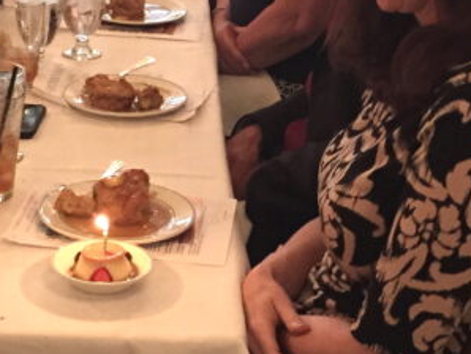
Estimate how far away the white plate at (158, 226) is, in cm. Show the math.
Opposite edges: (37, 207), (197, 219)
Physical size: about 21.3 cm
Size in pixels = sqrt((197 - 37)^2 + (219 - 207)^2) = 160 px
Focal length: about 1230 px
Depth = focal length * physical size / size in pixels = 1230 * 21.3 / 160 = 163.7 cm
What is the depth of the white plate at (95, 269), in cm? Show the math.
Opposite edges: (51, 265), (152, 265)
Physical size: about 12.4 cm
Size in pixels = 152 - 51 = 101 px
Depth = focal length * physical size / size in pixels = 1230 * 12.4 / 101 = 151.0 cm
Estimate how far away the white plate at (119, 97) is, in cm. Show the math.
Opposite edges: (66, 97), (187, 100)
Physical size: about 20.4 cm
Size in pixels = sqrt((187 - 66)^2 + (100 - 97)^2) = 121 px
Depth = focal length * physical size / size in pixels = 1230 * 20.4 / 121 = 207.4 cm
